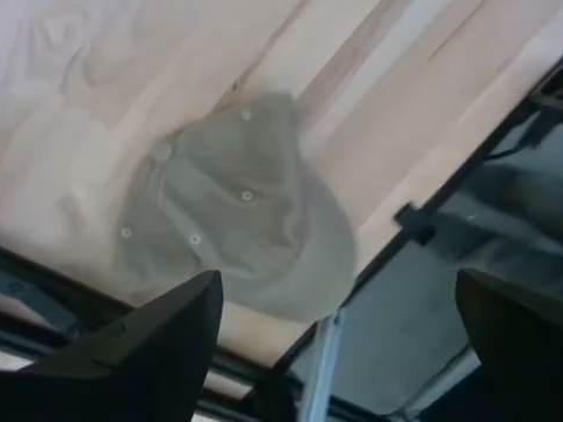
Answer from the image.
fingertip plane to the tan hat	18.0 centimetres
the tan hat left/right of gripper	Left
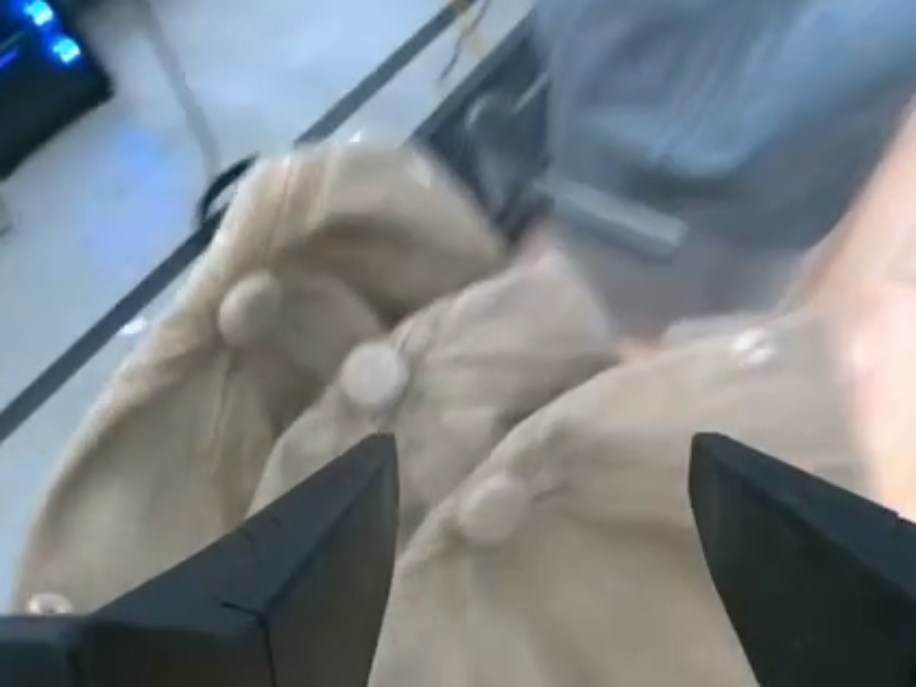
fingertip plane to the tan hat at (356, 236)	6.9 centimetres
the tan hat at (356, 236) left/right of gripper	Left
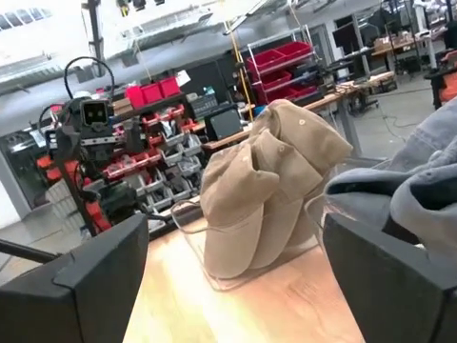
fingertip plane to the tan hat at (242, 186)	27.7 centimetres
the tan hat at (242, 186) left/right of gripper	Right
